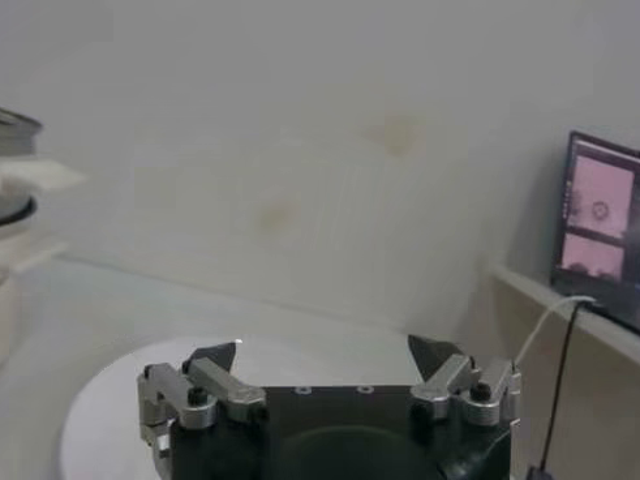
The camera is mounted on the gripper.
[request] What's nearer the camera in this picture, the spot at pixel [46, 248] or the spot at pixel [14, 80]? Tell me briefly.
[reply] That would be the spot at pixel [46, 248].
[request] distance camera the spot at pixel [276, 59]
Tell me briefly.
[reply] About 64.5 centimeters.
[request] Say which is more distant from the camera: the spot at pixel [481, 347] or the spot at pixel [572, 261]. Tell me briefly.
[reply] The spot at pixel [481, 347], I'd say.
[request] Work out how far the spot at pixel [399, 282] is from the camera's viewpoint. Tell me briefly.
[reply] That's 75.2 centimeters.
